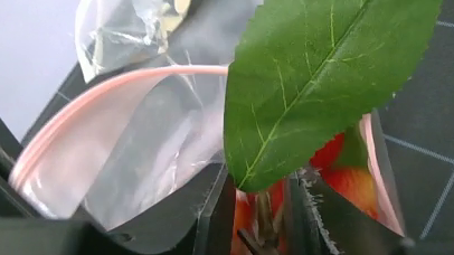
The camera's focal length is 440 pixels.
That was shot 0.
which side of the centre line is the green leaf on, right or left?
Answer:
Right.
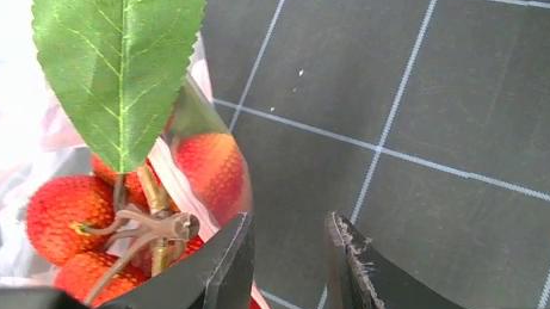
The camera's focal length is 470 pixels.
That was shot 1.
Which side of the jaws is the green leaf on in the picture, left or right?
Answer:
Left.
